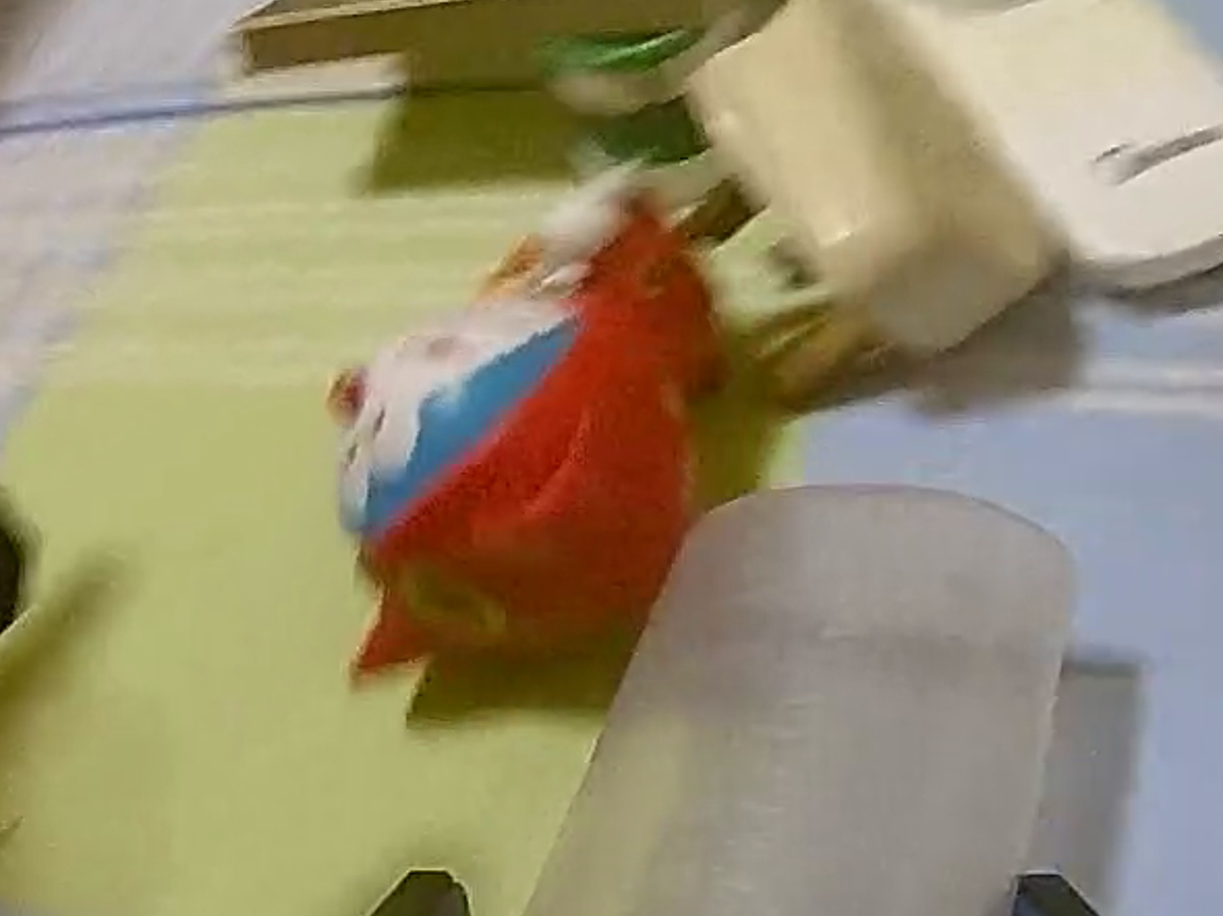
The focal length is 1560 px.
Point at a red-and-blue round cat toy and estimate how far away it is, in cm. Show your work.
Pixel: (533, 434)
Endpoints: (341, 445), (692, 413)
Span in the image = sqrt((692 - 341)^2 + (445 - 413)^2) = 352 px
Actual span: about 4.2 cm
Distance = focal length * actual span / span in the image = 1560 * 4.2 / 352 = 18.6 cm
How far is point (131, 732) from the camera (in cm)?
21.4
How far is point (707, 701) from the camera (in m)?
0.14
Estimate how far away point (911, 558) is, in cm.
14.9
